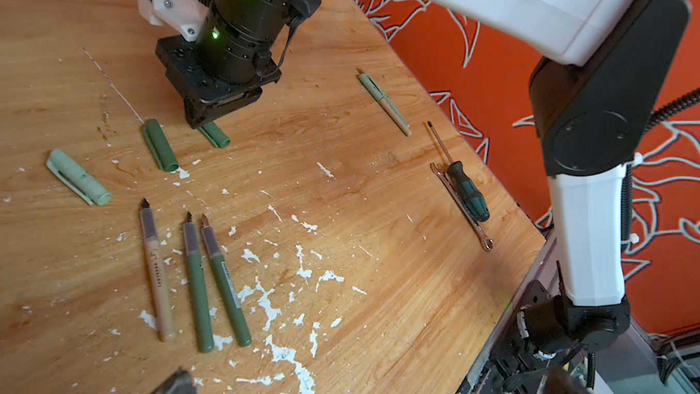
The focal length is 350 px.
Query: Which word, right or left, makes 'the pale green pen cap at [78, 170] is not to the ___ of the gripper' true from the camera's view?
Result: right
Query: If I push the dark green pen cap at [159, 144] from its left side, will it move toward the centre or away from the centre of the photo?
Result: toward the centre
